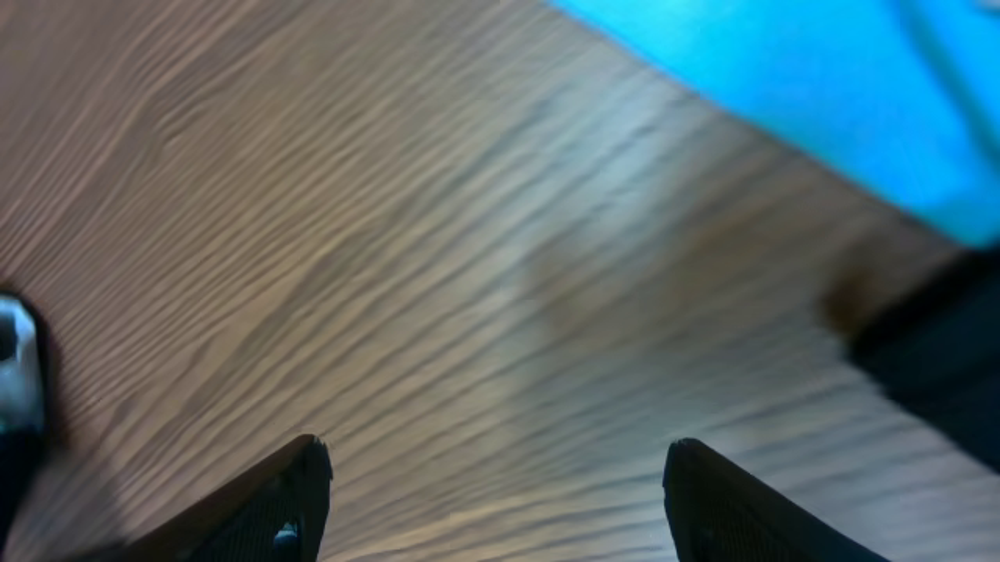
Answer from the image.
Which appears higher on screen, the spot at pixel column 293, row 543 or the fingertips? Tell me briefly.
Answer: The fingertips are higher in the 2D image.
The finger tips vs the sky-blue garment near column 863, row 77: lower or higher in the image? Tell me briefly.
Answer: The finger tips are lower in the image.
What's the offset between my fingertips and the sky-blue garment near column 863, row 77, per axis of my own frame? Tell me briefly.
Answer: I'd say 9.8 cm to the right, 6.4 cm up and 7.3 cm forward.
